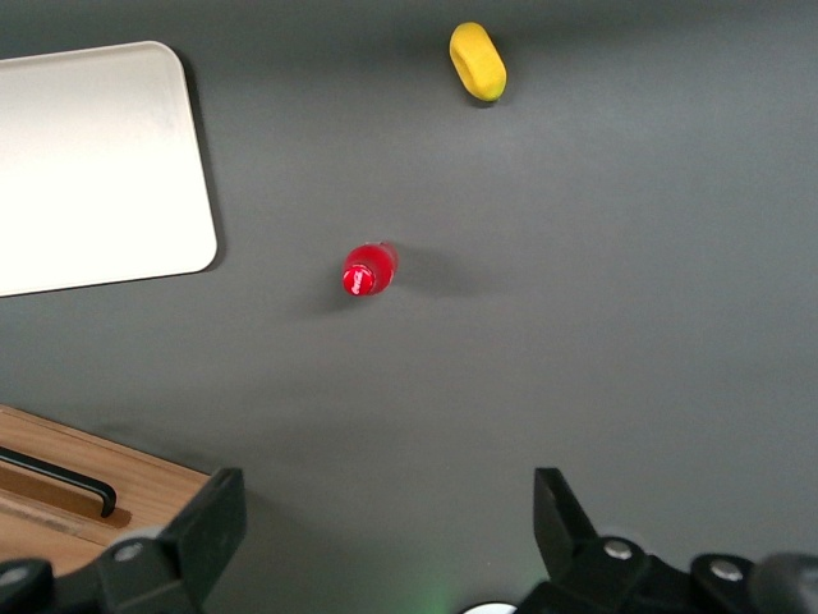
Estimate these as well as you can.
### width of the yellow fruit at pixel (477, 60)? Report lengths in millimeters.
51

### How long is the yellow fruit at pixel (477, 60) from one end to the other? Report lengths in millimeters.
88

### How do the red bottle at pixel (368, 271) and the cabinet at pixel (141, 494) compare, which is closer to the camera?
red bottle

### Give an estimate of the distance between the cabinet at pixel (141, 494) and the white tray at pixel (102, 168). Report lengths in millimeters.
406

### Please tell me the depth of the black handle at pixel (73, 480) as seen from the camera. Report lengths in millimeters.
562

